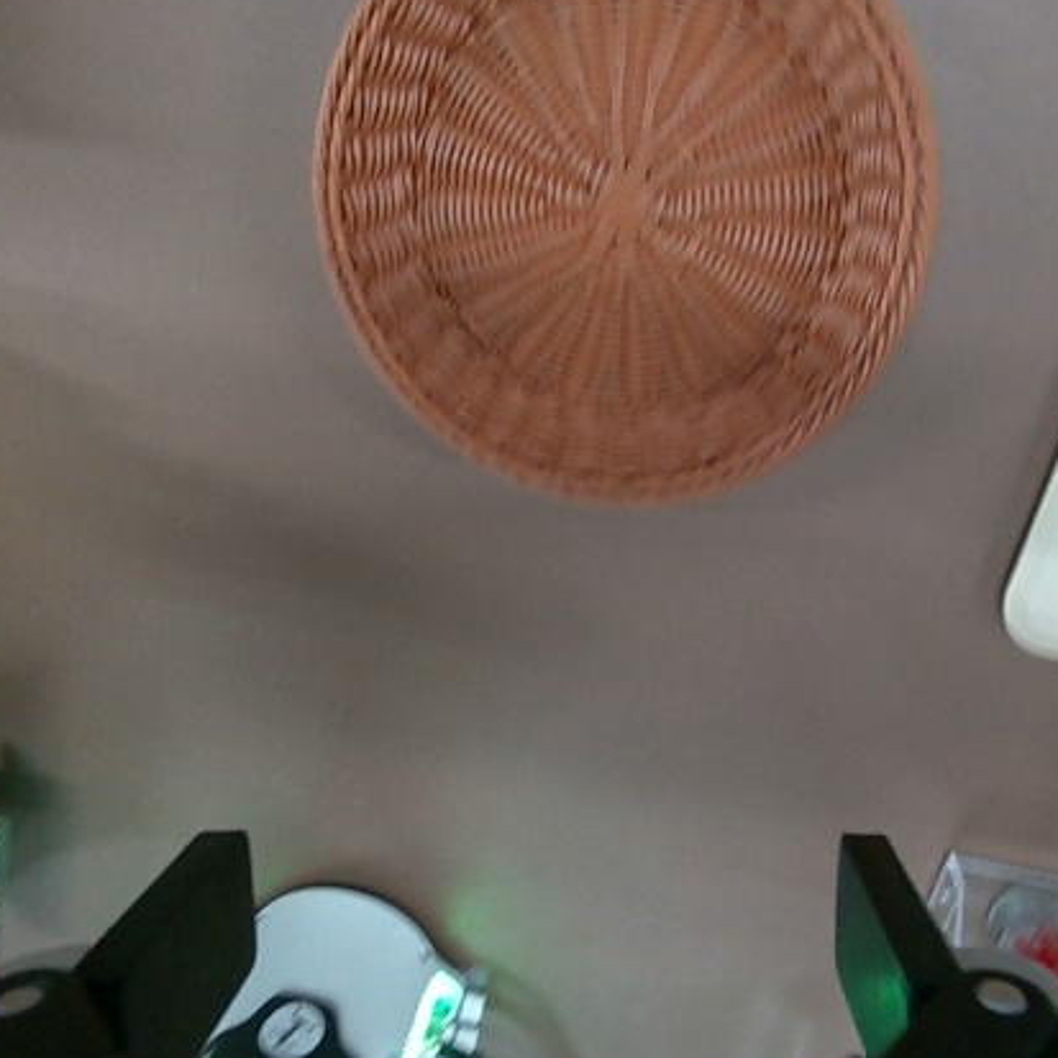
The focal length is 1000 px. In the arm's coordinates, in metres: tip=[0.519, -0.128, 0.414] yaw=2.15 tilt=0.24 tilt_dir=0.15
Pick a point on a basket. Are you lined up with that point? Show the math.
Basket: at (626, 193)
Where the gripper would land: (672, 352)
Gap right in the picture ≈ -0.023 m
Gap up in the picture ≈ 0.082 m
Picture right, in the arm's axes = (cos(yaw), sin(yaw)) = (cos(2.15), sin(2.15)) = (-0.547, 0.837)
Picture up, in the arm's axes = (-sin(yaw), cos(yaw)) = (-0.837, -0.547)
Move = gap right × picture right + gap up × picture up = -0.023 × (-0.547, 0.837) + 0.082 × (-0.837, -0.547) = (-0.056, -0.064) m
Target = tip + move = (0.519, -0.128) + (-0.056, -0.064) = (0.463, -0.192) m
Length of the move = √((-0.056)² + (-0.064)²) = 0.085 m
Lined up (within 0.02 m)? 0.085 ≥ 0.02, so no
